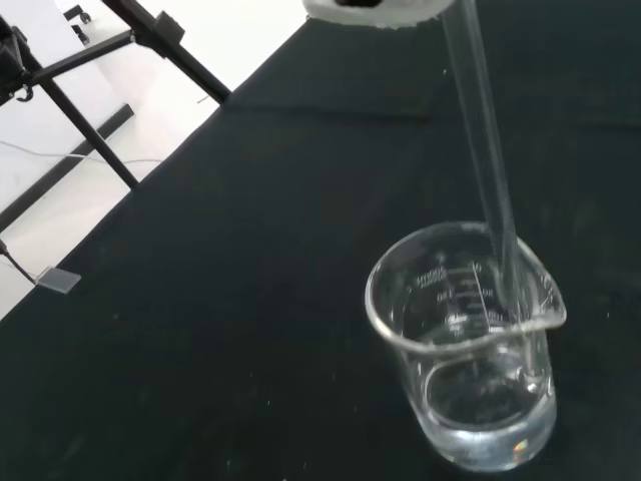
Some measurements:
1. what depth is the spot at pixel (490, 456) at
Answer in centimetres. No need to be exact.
about 27 centimetres
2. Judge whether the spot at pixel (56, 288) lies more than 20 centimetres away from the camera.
yes
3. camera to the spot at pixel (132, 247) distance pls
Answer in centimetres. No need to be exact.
about 50 centimetres
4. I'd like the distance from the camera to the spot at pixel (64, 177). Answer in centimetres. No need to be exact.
about 226 centimetres
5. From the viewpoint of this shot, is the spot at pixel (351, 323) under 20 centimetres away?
no
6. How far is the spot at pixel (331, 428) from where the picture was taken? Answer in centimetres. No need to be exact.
about 32 centimetres
